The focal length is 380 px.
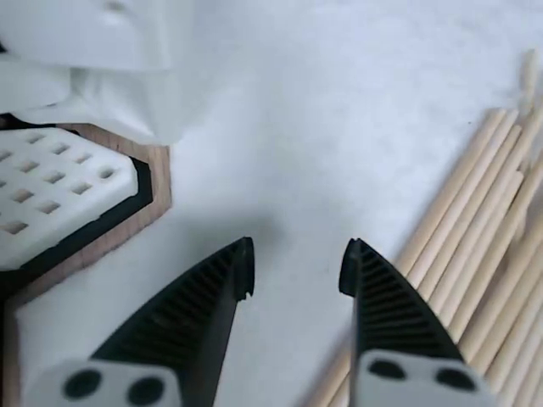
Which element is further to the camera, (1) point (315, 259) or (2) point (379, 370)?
(1) point (315, 259)

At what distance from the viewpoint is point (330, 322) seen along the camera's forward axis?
0.482ft

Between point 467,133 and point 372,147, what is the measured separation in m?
0.052

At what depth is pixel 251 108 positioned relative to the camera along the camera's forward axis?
0.169 m

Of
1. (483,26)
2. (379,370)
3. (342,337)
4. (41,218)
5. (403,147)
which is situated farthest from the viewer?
(483,26)

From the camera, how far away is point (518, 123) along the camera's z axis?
19.7cm

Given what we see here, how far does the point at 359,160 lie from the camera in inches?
6.75

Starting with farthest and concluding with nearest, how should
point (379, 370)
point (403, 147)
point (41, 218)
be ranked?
point (403, 147) > point (41, 218) > point (379, 370)

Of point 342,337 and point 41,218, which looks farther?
point 342,337

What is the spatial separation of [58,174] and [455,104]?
180 mm

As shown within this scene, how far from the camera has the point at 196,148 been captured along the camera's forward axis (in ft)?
0.517

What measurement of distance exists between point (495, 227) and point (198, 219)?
0.424ft

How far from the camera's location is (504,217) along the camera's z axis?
0.175m

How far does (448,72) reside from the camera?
0.652 feet

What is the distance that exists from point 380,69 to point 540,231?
10.5 centimetres

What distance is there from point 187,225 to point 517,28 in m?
0.218

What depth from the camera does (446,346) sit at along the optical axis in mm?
84

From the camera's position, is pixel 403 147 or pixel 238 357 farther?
pixel 403 147

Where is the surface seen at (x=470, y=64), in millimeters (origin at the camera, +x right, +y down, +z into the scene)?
(107, -70, 204)

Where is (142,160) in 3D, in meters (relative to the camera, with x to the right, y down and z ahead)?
(-0.049, -0.015, 0.152)

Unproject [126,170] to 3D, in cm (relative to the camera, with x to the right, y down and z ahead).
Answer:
(-4.9, -0.9, 13.5)

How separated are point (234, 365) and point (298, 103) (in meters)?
0.112

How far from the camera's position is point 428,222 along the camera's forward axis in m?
0.165
